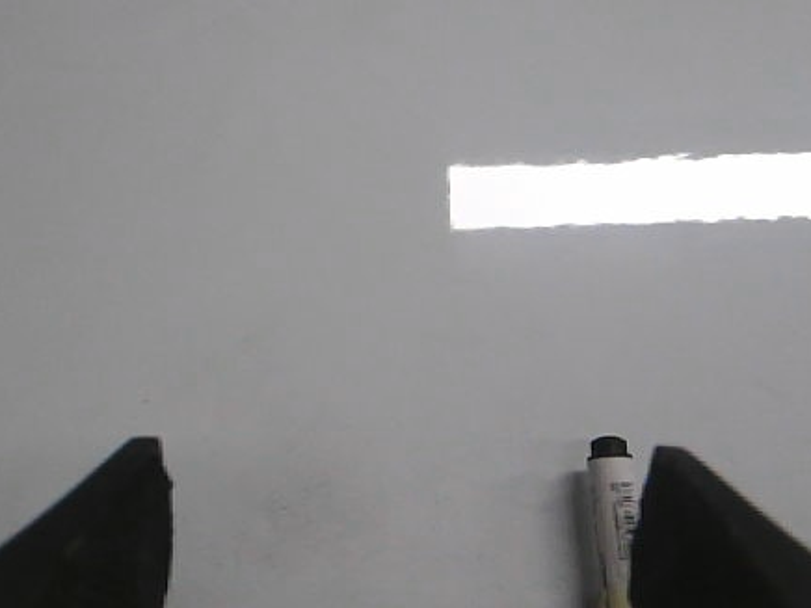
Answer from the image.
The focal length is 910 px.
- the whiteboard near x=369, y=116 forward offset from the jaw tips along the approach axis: 0.293 m
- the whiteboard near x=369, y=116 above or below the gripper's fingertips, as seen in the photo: above
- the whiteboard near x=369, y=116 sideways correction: 0.012 m to the left
